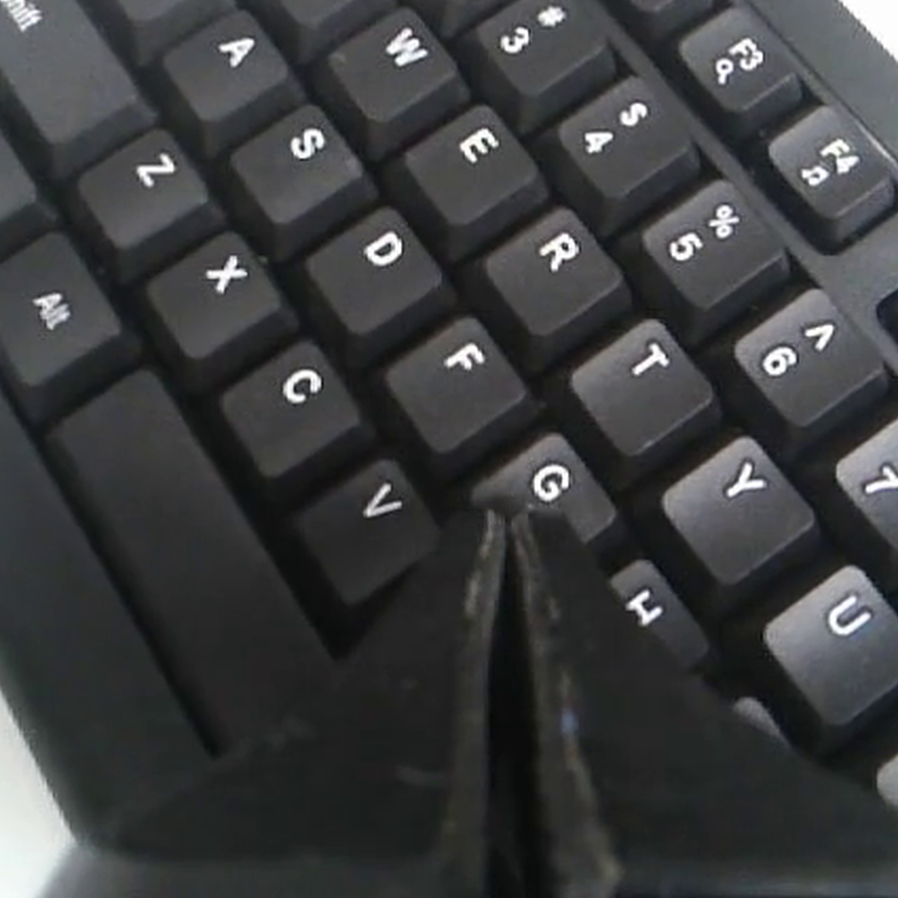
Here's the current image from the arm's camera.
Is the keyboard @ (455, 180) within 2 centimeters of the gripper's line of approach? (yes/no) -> no
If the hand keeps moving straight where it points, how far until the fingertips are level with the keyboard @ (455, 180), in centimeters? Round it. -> about 4 centimeters
